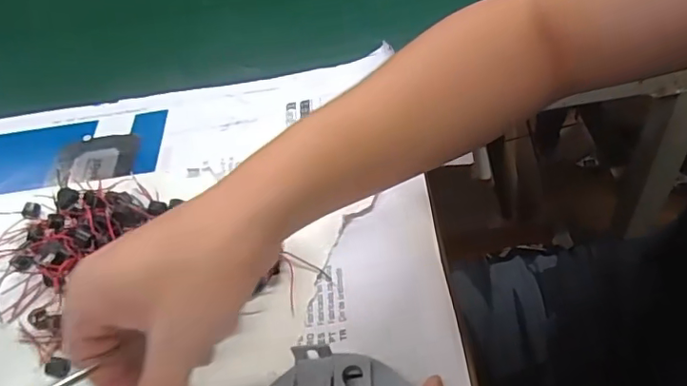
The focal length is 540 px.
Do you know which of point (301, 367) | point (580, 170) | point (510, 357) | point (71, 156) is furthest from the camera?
point (580, 170)

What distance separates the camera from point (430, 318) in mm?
352

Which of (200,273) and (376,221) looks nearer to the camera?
(200,273)

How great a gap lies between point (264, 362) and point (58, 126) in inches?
12.86

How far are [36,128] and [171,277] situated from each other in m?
0.363

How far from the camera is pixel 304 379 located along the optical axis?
1.074 ft

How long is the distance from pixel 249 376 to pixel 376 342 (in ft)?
0.265

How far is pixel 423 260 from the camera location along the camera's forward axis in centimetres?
37.6

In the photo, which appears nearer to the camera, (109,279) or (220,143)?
(109,279)

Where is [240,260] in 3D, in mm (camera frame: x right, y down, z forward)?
(-47, 31, 259)

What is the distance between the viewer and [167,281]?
25.4 centimetres

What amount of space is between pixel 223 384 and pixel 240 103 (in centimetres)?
25.9

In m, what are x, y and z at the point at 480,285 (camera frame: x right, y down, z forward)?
(0.130, 0.088, 0.508)

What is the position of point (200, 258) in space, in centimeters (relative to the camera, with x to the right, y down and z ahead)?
(-6.3, 2.9, 25.5)

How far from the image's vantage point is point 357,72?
1.687 feet

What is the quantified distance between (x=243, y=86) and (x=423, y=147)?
25.6 centimetres

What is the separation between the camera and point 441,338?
0.342 m

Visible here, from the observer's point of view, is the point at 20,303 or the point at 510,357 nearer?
the point at 20,303

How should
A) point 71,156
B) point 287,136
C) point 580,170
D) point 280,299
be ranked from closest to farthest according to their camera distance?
point 287,136, point 280,299, point 71,156, point 580,170

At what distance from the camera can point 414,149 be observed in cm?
32.7

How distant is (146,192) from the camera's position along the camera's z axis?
1.471ft

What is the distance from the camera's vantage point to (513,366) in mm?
457

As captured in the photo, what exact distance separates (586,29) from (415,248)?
0.599ft
